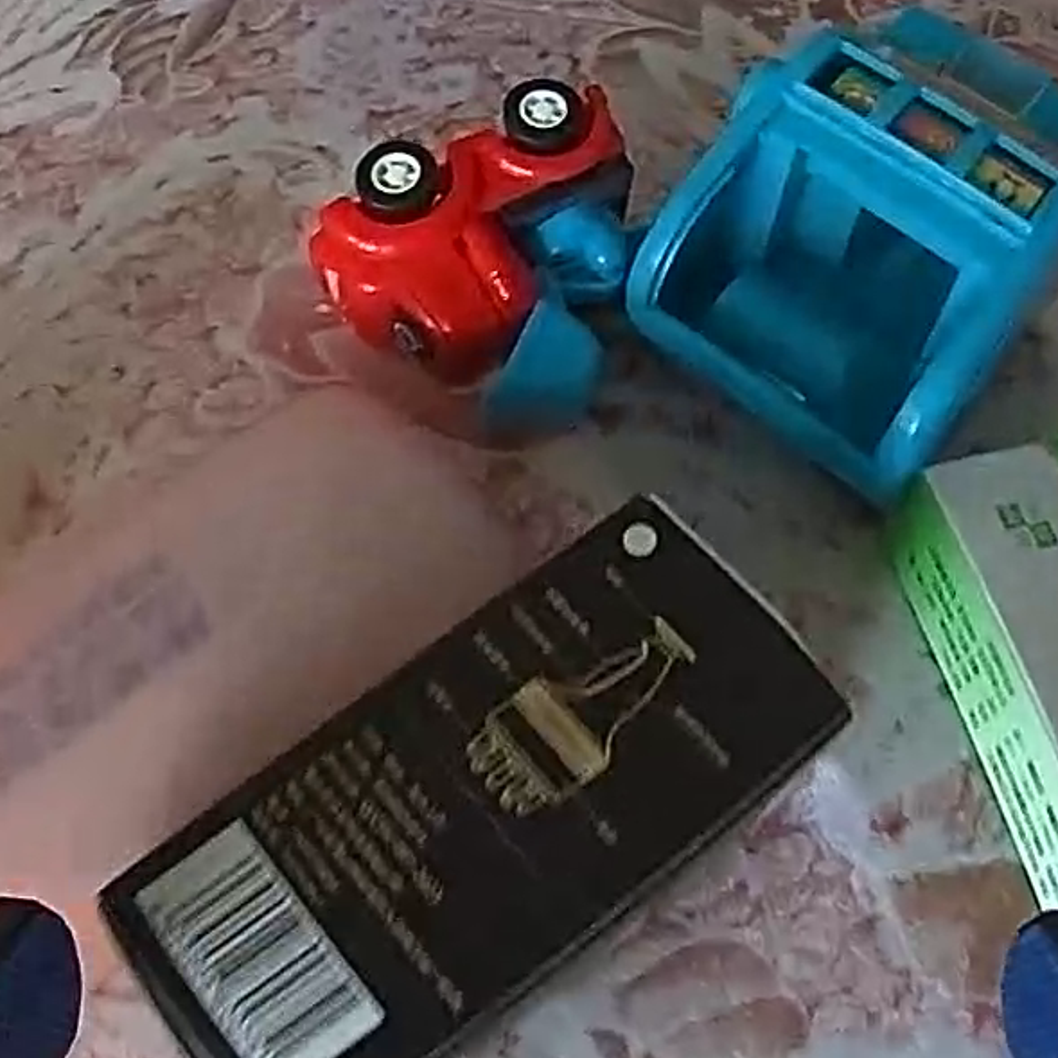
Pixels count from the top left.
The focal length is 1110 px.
[request] If the red-and-blue toy truck were slid straight up to the top edge of the photo, would it still be in the left half?
[reply] No
[request] Suppose the photo fades out column by column, beginning on the right. Is the red-and-blue toy truck gone before the middle of the picture?
[reply] Yes
